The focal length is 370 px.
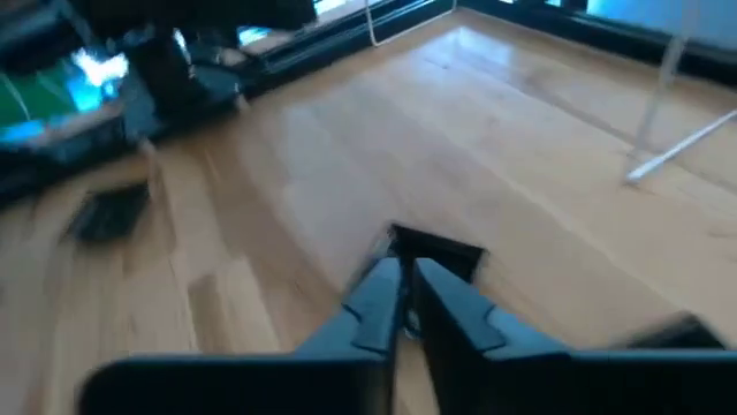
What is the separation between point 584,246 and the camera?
0.21m

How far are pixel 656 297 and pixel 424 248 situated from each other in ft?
0.39

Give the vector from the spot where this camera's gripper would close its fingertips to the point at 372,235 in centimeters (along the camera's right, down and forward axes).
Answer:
(-1.4, -0.2, 13.4)

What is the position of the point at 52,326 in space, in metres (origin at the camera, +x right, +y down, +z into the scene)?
(-0.219, 0.078, 0.248)

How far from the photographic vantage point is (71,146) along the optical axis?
0.38 metres

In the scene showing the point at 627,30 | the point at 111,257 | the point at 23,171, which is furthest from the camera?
the point at 23,171

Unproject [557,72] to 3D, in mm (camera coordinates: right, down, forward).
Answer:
(158, -121, 326)

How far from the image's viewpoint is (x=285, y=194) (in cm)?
29.1

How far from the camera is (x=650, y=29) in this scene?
314mm

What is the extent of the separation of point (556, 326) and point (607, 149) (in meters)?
0.14

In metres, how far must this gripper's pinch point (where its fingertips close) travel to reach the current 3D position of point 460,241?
0.12

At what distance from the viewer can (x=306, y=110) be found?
37.3 centimetres

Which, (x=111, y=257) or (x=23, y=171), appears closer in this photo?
(x=111, y=257)

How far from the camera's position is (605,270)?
7.63 inches

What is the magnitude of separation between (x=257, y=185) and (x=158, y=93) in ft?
0.56

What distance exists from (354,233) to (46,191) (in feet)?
1.11

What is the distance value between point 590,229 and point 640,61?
197 millimetres

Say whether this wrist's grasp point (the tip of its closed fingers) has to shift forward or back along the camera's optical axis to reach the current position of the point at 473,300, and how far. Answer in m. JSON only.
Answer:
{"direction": "back", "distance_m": 0.032}

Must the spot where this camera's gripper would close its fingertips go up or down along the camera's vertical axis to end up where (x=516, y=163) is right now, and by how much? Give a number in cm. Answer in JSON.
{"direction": "up", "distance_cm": 5.2}

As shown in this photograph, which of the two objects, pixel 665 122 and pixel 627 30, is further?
pixel 627 30

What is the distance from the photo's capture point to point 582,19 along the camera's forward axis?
0.35m

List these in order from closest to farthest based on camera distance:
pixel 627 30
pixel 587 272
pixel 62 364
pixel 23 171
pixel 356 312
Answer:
pixel 356 312 → pixel 587 272 → pixel 62 364 → pixel 627 30 → pixel 23 171

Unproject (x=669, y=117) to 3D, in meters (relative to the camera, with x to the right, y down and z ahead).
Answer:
(0.206, -0.066, 0.260)

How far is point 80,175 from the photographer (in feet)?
1.23

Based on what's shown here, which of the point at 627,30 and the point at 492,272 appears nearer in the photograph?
the point at 492,272

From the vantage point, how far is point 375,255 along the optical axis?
232 millimetres

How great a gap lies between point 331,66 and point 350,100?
9.1 cm
